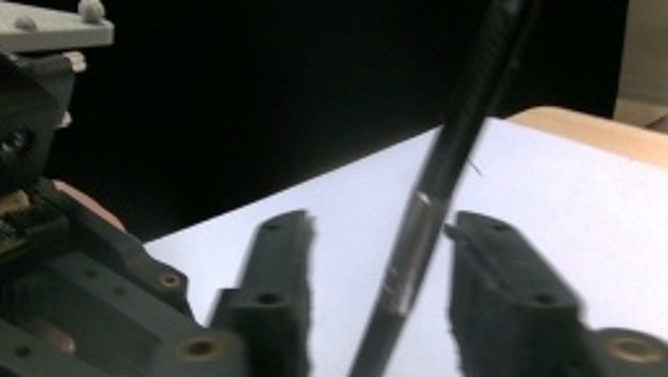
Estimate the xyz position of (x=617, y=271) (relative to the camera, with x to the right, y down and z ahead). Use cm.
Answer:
(17.1, 5.0, 33.8)

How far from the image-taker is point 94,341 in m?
0.14

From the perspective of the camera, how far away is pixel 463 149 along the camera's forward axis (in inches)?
3.10

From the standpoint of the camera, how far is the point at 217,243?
0.47 m

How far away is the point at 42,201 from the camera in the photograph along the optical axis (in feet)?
0.50

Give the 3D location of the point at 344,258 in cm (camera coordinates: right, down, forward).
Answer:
(0.8, 5.1, 40.8)

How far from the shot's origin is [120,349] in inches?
5.48

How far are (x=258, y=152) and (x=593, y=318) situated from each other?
2.404 ft

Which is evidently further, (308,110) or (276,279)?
(308,110)

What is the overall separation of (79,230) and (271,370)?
0.10m

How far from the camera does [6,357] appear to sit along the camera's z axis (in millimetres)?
111

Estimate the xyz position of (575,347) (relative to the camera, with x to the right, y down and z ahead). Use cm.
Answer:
(3.2, 2.1, 7.3)

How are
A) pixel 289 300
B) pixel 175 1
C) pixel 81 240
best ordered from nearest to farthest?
pixel 289 300 → pixel 81 240 → pixel 175 1

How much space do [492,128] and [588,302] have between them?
0.919 feet

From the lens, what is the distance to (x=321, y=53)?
99.0 centimetres

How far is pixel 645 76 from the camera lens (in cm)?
158.9

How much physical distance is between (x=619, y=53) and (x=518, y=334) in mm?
1383

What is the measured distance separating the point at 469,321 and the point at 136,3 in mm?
831

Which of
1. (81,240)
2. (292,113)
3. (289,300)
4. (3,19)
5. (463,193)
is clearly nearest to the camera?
(289,300)

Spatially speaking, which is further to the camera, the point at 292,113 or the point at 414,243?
the point at 292,113

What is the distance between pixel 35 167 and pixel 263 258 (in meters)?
0.09

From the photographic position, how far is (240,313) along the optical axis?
7.8cm

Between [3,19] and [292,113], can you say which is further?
[292,113]
